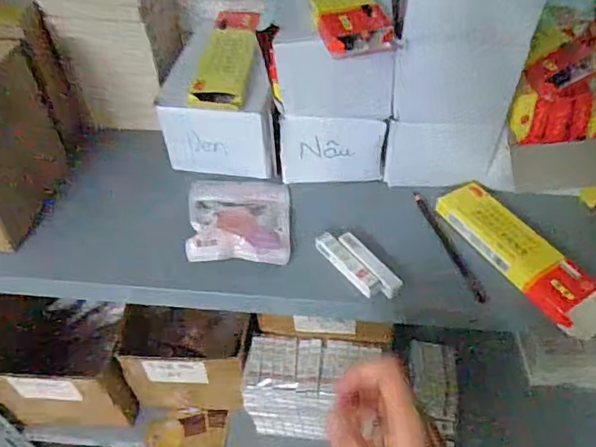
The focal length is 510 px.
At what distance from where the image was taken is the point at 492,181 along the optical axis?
0.648 m

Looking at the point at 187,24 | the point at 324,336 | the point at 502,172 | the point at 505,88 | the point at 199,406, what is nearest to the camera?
the point at 505,88

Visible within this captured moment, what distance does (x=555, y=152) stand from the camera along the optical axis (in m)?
0.669

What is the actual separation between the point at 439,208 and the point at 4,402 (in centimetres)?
81.7

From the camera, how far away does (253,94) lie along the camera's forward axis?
617 mm

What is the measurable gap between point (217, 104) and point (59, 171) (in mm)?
245

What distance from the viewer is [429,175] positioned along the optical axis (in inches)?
26.41

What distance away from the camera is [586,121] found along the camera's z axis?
59.1cm

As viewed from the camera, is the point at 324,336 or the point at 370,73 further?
the point at 324,336

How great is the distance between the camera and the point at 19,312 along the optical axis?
922mm

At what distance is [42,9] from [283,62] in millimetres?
331

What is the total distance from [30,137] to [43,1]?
17.1 centimetres

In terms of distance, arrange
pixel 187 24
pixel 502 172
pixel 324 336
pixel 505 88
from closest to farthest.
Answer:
pixel 505 88
pixel 502 172
pixel 187 24
pixel 324 336

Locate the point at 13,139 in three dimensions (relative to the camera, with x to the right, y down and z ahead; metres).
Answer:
(-0.341, -0.100, 0.634)

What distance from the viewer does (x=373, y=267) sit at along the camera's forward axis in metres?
0.575

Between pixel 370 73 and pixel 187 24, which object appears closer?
pixel 370 73

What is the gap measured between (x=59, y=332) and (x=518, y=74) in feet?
2.875

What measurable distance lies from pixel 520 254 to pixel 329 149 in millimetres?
263

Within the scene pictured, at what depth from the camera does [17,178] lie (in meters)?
0.654

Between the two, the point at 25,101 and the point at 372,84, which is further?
the point at 25,101

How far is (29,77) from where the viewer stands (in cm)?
65.7

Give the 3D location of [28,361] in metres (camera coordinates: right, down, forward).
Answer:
(-0.473, 0.244, 0.930)

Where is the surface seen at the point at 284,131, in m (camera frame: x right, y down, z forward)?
(-0.017, -0.114, 0.636)
